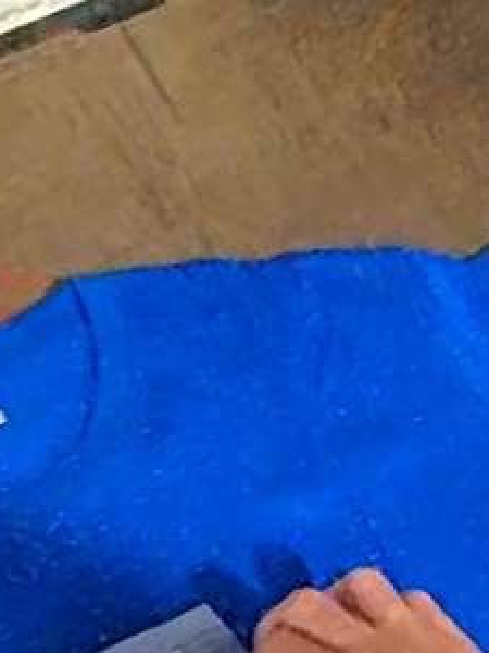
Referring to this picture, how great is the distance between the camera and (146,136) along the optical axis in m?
0.747

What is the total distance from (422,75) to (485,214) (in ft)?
0.360

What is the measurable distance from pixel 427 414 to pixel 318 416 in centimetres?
5.6

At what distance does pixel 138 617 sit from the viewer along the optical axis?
24.18 inches

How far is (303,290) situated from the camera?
0.702 metres

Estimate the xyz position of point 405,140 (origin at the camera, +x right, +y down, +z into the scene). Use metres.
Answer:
(0.096, -0.112, 0.770)

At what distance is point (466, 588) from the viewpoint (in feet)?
2.046

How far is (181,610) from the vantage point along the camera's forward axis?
617 millimetres

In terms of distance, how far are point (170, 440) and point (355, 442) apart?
3.76 inches

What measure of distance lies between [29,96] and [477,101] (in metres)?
0.274

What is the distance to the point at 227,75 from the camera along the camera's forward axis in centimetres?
78.5

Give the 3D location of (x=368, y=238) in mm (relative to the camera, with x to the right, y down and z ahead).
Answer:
(70, -51, 730)

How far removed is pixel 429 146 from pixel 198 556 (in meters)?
0.294

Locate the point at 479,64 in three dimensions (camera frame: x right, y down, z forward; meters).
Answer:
(0.146, -0.164, 0.802)

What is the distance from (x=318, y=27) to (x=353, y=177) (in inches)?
4.77

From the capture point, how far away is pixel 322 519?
638mm

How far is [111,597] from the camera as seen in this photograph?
0.617 metres

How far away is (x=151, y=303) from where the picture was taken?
2.264ft
